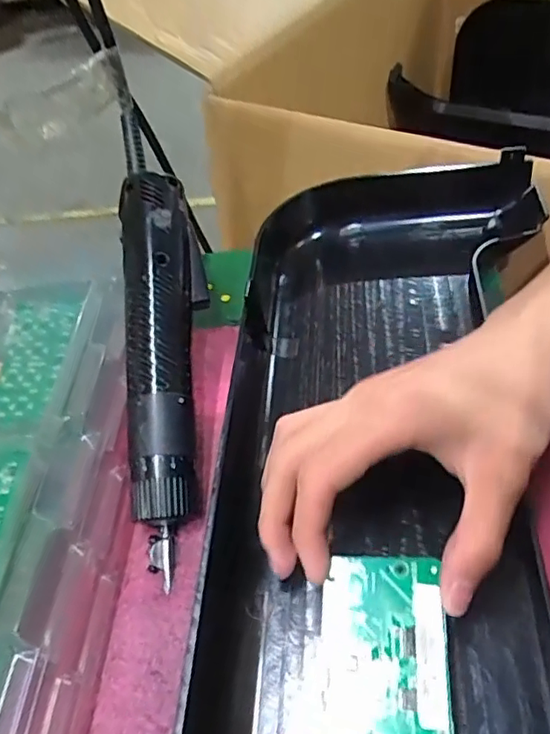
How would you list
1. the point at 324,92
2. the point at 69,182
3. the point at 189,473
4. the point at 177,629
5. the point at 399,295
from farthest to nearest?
the point at 69,182 > the point at 324,92 > the point at 399,295 > the point at 189,473 > the point at 177,629

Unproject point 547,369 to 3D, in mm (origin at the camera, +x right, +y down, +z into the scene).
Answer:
(113, 1, 237)

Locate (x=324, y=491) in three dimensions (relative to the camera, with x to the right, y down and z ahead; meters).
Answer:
(0.020, 0.050, 0.232)

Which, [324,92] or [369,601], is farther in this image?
[324,92]

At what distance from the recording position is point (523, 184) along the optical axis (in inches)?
15.56

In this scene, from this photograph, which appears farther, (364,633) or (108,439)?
(108,439)

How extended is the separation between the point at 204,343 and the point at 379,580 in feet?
0.665

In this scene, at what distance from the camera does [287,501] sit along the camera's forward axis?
0.820 feet

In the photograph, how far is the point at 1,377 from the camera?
34.7 cm

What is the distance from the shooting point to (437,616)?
0.724 ft

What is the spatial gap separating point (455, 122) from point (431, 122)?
3.5 cm

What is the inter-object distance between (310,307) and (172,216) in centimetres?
10.6

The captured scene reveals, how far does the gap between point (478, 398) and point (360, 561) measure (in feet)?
0.271

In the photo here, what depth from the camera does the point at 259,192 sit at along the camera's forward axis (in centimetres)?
57.8

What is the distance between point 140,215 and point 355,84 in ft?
3.018

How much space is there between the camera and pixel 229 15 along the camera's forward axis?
114.1cm

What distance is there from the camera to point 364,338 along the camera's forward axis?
1.191ft

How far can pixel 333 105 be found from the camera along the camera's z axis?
3.898 feet

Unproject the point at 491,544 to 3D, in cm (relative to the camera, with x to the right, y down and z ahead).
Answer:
(8.4, 6.9, 22.1)

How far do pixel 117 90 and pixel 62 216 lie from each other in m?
1.900

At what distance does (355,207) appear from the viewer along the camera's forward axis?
0.412 metres

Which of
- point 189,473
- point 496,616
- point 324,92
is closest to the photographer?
point 496,616
